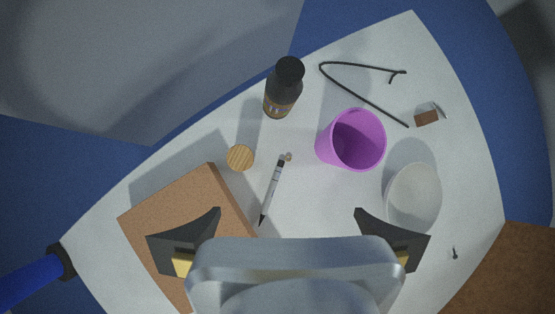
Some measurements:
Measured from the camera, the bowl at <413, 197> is 357 millimetres away.
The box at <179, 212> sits 269 millimetres from the camera.
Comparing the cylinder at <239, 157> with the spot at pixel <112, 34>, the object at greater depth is the spot at pixel <112, 34>.
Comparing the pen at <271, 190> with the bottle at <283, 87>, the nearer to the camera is the bottle.
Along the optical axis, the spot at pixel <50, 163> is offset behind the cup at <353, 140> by 765 millimetres.
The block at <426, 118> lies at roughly 350 millimetres from the camera.
